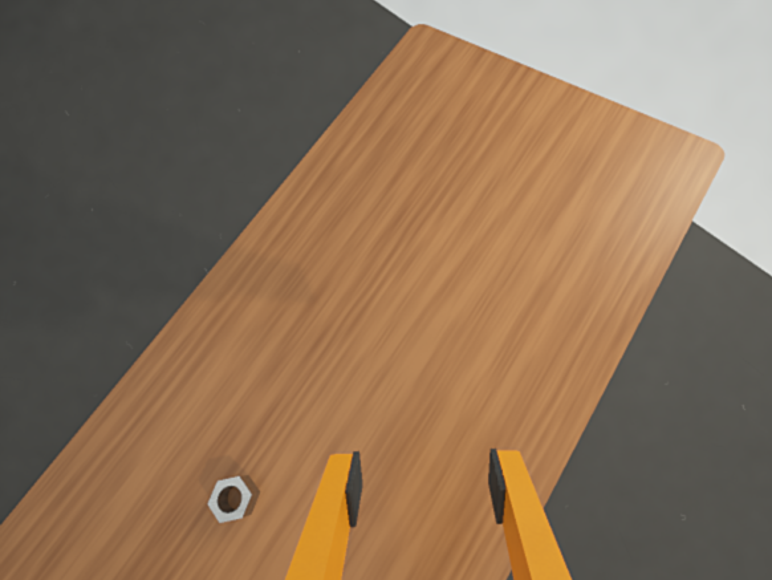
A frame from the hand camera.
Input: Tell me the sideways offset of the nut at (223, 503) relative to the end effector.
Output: Left by 4.0 inches.
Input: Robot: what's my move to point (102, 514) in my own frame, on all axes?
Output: Left by 6.6 inches; down by 3.4 inches; forward by 2.3 inches.
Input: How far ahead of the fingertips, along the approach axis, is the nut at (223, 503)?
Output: About 2.2 inches.
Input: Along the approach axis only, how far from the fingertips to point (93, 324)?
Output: About 5.1 inches.
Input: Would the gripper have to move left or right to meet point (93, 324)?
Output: Left.
